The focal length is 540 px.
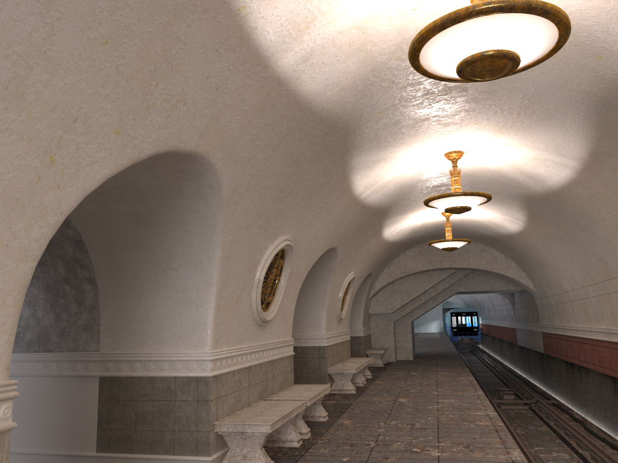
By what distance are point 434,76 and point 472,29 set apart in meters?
0.67

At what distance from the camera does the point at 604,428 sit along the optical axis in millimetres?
11542

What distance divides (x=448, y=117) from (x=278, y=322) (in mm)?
3743

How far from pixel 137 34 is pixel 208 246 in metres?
2.75

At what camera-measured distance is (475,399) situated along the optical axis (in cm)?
989

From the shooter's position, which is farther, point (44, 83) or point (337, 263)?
point (337, 263)

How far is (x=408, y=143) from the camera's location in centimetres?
744

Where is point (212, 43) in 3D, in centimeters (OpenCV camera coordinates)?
(-64, -124, 352)

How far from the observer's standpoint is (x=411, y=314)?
19.7 m

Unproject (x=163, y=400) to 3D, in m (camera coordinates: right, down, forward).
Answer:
(-1.52, 1.76, 5.57)

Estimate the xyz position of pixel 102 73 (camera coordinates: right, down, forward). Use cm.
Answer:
(-115, -88, 298)

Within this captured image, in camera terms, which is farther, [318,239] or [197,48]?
[318,239]

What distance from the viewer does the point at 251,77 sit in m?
4.13

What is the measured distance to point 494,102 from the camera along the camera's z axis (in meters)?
6.30

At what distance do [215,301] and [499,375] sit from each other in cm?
2028

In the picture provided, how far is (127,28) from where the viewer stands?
9.58 ft

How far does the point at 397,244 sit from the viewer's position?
15396 mm

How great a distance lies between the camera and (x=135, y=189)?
16.4ft

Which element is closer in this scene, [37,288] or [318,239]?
[37,288]

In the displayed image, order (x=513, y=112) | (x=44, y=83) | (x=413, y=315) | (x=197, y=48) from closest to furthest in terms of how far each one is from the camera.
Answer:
(x=44, y=83), (x=197, y=48), (x=513, y=112), (x=413, y=315)

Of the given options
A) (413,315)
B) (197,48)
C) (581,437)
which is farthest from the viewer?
(413,315)

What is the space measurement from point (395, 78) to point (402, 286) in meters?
13.7

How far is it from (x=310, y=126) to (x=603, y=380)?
9.62m
